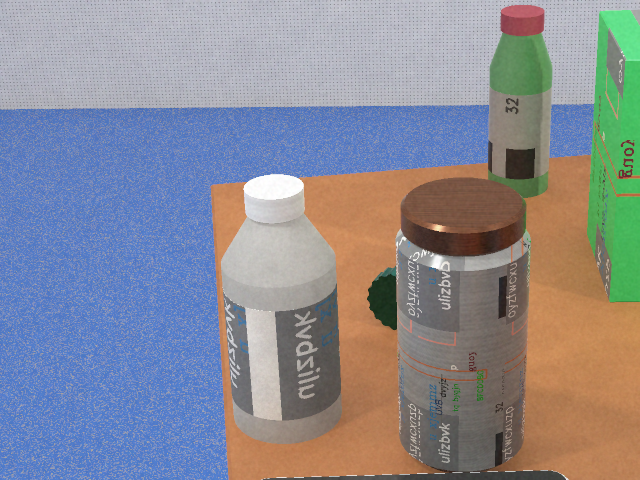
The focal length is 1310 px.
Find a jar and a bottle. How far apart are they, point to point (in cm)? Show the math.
Jar: pixel (462, 323), depth ≈ 61.3 cm
Bottle: pixel (281, 318), depth ≈ 65.4 cm
Offset in the image plane ≈ 8.6 cm
Depth offset = 65.4 − 61.3 = 4.1 cm
Total distance = √(offset in the image plane² + depth offset²) = √(8.6² + 4.1²) = 9.5 cm
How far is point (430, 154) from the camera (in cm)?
306.7
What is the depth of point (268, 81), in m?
3.355
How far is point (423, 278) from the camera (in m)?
0.611
